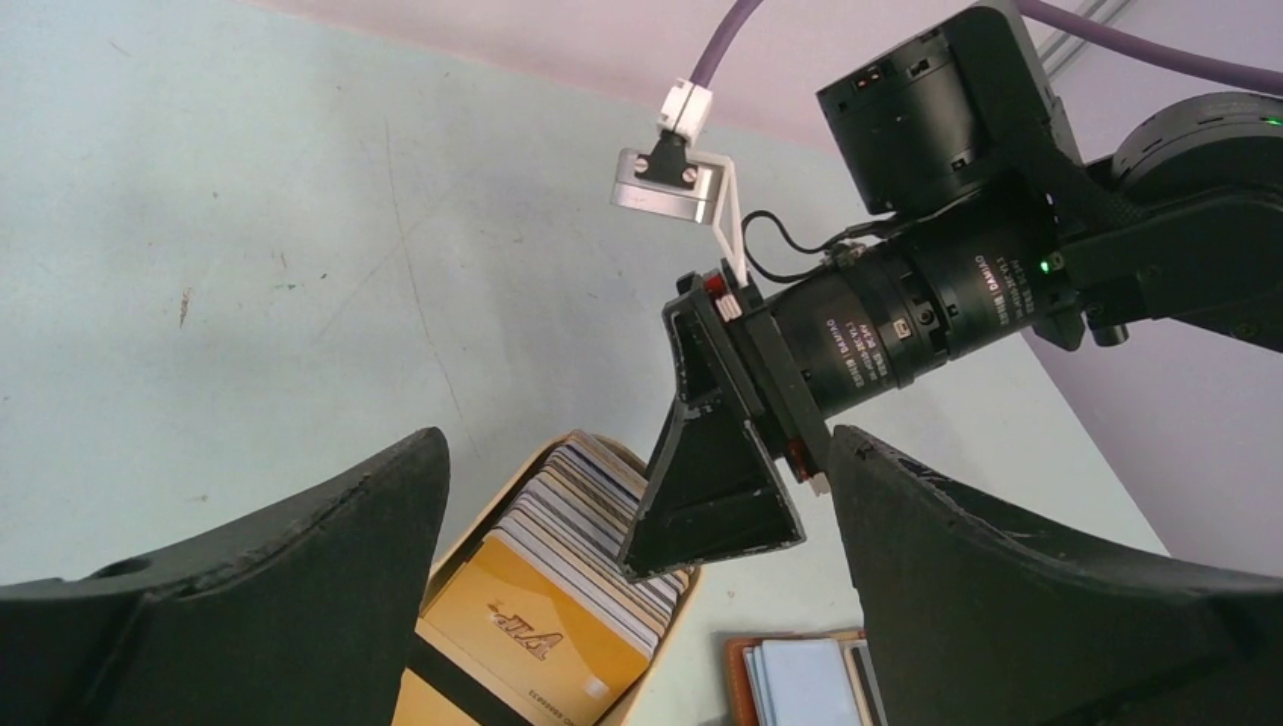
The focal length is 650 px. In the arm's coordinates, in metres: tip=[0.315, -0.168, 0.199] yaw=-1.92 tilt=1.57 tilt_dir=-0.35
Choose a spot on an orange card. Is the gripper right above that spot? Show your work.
Orange card: at (516, 637)
Going straight down, the gripper lands at: (448, 650)
Error right in the image ≈ 0.024 m
Error up in the image ≈ 0.004 m
Image right, in the arm's axes = (cos(yaw), sin(yaw)) = (cos(-1.92), sin(-1.92)) = (-0.342, -0.940)
Image up, in the arm's axes = (-sin(yaw), cos(yaw)) = (0.940, -0.342)
Move = error right × image right + error up × image up = 0.024 × (-0.342, -0.940) + 0.004 × (0.940, -0.342) = (-0.004, -0.024) m
New position = tip + move = (0.315, -0.168) + (-0.004, -0.024) = (0.311, -0.192) m
Distance to move = √((-0.004)² + (-0.024)²) = 0.024 m
Lined up (within 0.02 m)? 0.024 ≥ 0.02, so no
